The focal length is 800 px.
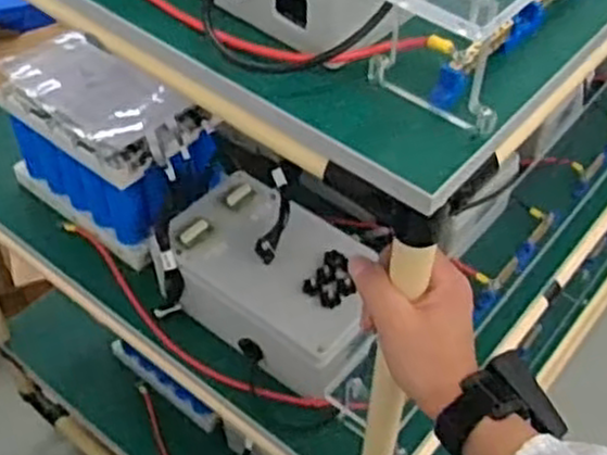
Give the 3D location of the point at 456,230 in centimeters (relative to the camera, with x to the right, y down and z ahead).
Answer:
(19.2, 0.4, 100.2)

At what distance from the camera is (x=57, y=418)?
65.54 inches

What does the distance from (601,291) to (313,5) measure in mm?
1377

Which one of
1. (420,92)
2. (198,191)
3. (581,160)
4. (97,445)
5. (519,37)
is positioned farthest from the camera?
(97,445)

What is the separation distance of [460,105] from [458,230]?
0.513 m

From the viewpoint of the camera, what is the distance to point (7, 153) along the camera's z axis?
1.129 meters

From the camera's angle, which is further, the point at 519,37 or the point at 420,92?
the point at 519,37

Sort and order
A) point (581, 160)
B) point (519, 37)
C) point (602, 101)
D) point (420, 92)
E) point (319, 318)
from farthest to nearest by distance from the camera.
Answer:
point (602, 101)
point (581, 160)
point (319, 318)
point (519, 37)
point (420, 92)

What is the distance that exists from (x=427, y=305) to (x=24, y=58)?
0.705m

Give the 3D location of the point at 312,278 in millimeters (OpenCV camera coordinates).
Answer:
(10, 56, 879)

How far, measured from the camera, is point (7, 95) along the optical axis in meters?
0.997

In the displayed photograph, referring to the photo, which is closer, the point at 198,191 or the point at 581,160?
the point at 198,191

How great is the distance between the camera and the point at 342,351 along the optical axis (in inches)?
33.12

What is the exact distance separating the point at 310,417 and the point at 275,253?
185 mm

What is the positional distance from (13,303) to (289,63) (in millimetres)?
1524

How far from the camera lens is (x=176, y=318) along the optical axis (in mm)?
984

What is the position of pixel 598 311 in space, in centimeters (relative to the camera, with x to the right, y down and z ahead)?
(64.7, 18.3, 173.2)

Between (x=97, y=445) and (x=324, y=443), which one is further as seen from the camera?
(x=97, y=445)

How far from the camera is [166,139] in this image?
2.910ft

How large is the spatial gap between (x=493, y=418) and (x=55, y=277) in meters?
0.713

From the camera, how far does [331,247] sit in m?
0.914

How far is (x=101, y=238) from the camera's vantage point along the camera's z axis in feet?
3.430

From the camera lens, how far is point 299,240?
3.033 ft
